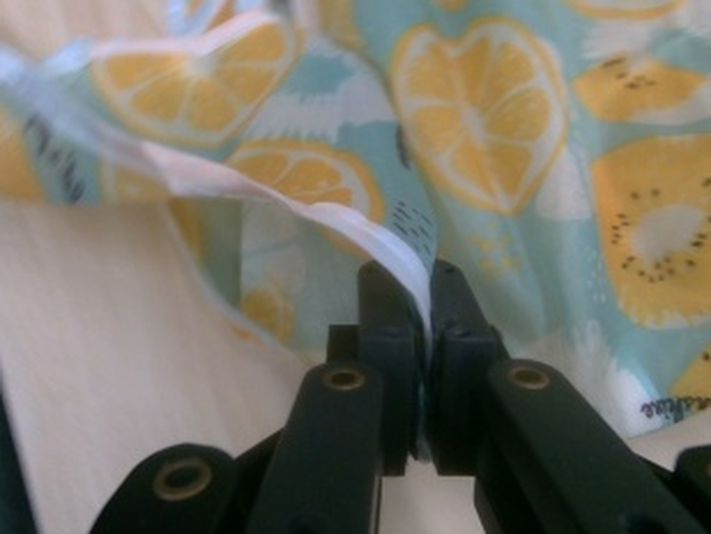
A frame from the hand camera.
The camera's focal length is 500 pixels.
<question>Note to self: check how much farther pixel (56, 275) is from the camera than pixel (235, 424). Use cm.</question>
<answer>2.7</answer>
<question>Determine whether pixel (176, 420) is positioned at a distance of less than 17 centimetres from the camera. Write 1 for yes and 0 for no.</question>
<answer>1</answer>
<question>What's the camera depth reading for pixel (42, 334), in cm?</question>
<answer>13.3</answer>
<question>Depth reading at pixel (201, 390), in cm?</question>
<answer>12.7</answer>
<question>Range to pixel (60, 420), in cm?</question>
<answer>12.7</answer>
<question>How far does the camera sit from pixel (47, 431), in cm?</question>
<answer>12.6</answer>
